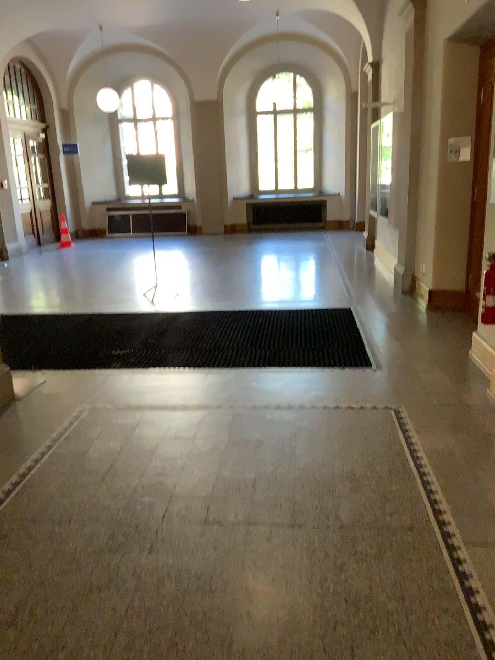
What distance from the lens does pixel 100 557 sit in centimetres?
227

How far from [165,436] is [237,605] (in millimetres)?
1411

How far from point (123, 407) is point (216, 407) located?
0.63 metres

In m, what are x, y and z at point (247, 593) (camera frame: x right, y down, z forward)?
(0.00, 1.00, 2.04)

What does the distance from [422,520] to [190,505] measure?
1049 millimetres

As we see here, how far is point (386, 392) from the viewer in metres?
3.79

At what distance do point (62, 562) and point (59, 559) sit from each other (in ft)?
0.08

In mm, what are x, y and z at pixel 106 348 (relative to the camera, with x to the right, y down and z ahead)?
(-1258, 226, 4930)

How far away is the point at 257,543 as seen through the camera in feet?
7.58

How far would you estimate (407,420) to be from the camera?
3.35 metres

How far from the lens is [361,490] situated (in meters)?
2.65

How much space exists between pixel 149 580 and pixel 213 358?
8.33ft

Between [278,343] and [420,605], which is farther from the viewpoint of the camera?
[278,343]

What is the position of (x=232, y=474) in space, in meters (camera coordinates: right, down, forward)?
(-0.07, 0.78, 2.84)

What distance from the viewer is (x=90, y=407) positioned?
371 centimetres

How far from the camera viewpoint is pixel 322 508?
8.30ft

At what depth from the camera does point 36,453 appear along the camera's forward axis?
10.2ft

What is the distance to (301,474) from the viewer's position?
2.81 meters

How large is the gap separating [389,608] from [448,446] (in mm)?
1276
